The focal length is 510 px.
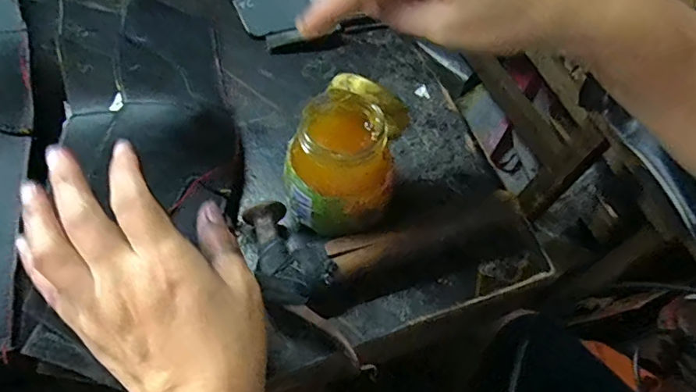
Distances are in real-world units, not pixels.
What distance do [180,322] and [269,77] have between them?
0.25m

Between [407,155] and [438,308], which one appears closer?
[438,308]

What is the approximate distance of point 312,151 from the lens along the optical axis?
0.969 feet

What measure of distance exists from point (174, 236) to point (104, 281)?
38mm

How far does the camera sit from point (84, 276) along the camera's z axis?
241 millimetres

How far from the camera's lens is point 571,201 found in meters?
1.00

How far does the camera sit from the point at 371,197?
1.032ft

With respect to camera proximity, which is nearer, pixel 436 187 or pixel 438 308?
pixel 438 308

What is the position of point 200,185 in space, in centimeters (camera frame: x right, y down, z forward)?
(-9.6, -0.7, 33.3)

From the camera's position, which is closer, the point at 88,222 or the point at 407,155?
the point at 88,222

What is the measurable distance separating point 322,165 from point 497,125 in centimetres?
102.9

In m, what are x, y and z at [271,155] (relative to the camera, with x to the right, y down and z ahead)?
(-0.059, -0.032, 0.391)

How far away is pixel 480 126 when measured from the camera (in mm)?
1257

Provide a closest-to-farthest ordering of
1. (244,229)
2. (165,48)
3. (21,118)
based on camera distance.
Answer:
(21,118) < (244,229) < (165,48)

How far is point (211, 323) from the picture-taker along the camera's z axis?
0.24 meters

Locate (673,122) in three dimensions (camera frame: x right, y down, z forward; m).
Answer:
(0.173, -0.039, 0.270)

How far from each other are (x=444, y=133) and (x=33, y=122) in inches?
11.34

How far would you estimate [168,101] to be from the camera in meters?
0.33

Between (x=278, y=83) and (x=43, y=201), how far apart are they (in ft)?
0.72

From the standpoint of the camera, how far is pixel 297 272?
1.030 feet

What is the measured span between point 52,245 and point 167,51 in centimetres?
20.1

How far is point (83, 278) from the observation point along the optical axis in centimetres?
24.0

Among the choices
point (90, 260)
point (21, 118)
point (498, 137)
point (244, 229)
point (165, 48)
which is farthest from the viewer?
point (498, 137)
